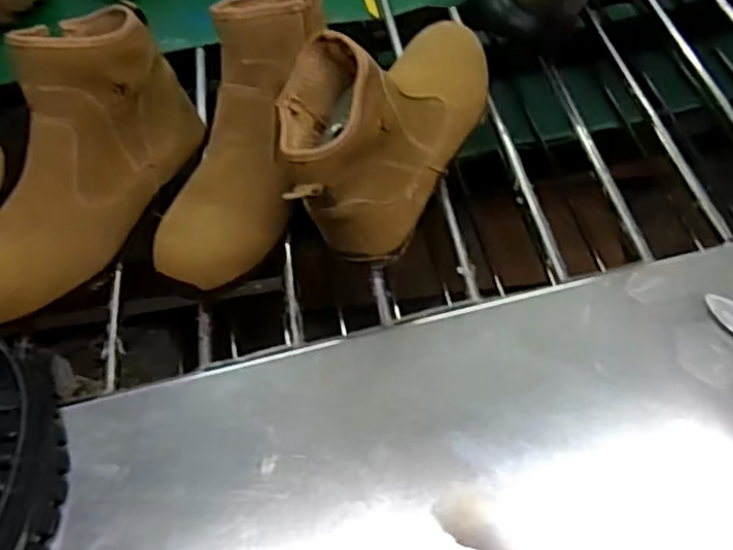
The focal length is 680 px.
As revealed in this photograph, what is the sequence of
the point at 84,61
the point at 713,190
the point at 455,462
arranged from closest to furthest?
the point at 455,462 < the point at 84,61 < the point at 713,190

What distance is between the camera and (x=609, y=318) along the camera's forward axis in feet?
1.54

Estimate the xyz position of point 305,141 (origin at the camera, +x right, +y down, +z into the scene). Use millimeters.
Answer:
(-43, -96, 487)

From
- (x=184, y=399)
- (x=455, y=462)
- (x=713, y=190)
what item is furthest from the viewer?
(x=713, y=190)

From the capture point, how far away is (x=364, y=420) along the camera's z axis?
45.9cm

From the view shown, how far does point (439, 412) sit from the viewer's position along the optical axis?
454mm

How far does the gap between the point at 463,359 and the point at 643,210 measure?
72.8cm

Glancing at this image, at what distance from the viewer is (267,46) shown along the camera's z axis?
1.680 ft

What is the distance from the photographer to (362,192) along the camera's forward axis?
0.49m

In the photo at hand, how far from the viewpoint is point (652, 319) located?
46.5cm

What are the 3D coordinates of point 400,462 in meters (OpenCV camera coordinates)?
(0.023, 0.119, 0.440)

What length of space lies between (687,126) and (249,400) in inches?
34.00

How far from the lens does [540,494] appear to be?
40.8 cm

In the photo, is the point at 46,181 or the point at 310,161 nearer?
the point at 310,161

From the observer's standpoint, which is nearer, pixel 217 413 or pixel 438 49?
pixel 217 413

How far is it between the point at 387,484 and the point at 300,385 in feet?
0.30

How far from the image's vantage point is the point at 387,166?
1.663 ft

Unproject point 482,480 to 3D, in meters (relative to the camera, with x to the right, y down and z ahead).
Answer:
(0.073, 0.126, 0.421)

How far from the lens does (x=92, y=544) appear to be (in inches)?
17.07

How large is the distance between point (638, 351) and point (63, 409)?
0.40 meters

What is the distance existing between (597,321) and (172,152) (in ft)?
1.26

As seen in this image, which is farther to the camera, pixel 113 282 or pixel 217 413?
pixel 113 282

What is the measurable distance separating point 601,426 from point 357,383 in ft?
0.54
